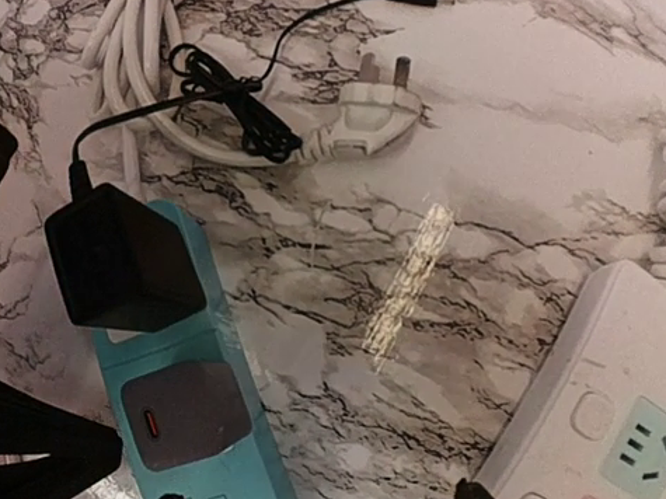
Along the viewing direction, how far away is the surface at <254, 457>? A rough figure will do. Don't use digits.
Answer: fifteen centimetres
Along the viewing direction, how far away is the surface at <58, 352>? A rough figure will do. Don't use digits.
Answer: nineteen centimetres
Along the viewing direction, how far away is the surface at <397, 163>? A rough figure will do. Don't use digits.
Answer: twenty-one centimetres
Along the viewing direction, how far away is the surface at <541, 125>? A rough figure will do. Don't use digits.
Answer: twenty-one centimetres
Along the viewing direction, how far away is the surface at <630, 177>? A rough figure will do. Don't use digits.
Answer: twenty centimetres
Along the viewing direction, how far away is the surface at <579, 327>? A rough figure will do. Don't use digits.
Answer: seventeen centimetres
